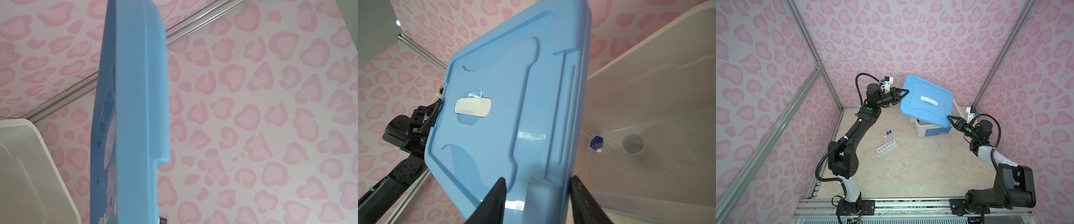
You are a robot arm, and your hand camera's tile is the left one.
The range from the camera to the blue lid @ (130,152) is 6.9 centimetres.
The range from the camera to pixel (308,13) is 75.4 centimetres.
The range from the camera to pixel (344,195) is 72.3 centimetres.
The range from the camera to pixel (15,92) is 56.4 centimetres.
